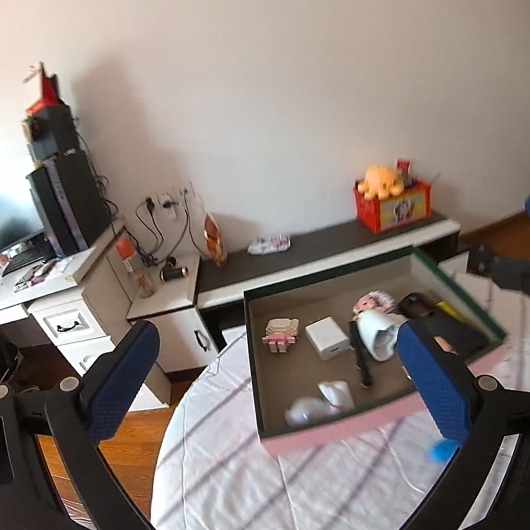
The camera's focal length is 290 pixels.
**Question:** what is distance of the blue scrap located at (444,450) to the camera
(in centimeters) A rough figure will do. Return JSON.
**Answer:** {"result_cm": 18}

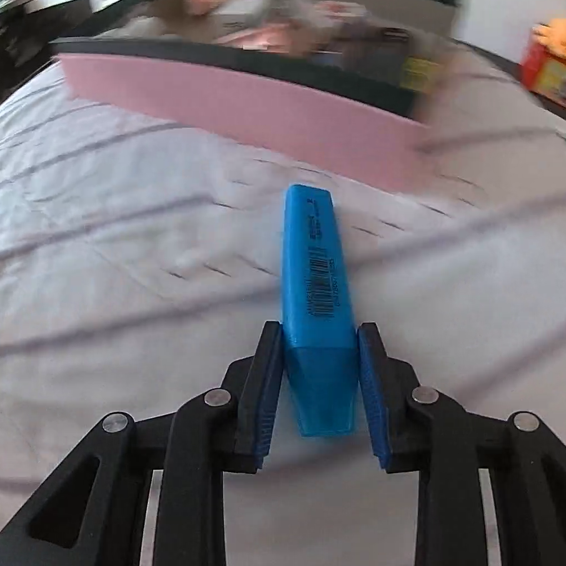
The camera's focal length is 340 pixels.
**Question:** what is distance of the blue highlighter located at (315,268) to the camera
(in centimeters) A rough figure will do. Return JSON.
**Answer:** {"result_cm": 13}

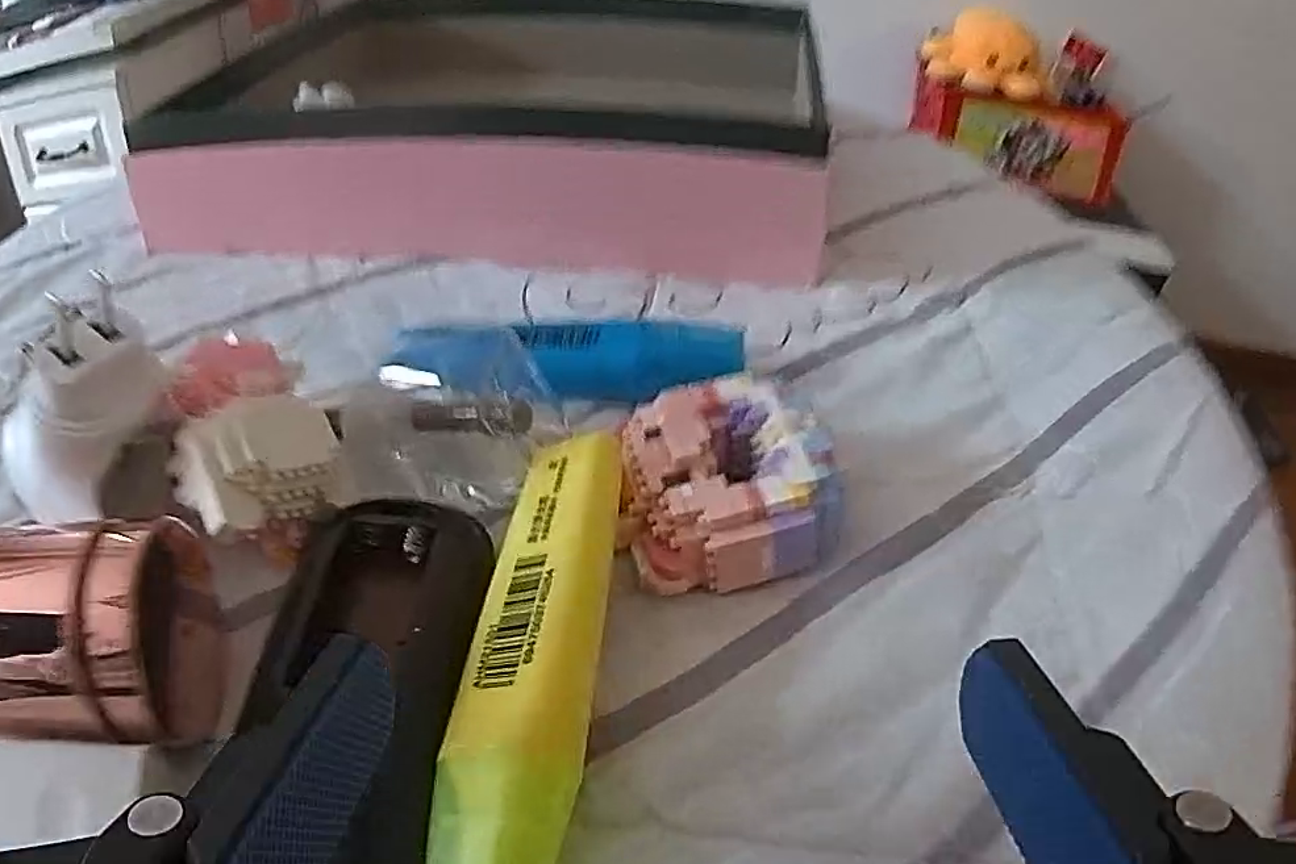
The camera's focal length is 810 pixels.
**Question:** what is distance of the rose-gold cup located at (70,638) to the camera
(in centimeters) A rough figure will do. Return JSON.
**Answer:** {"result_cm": 11}

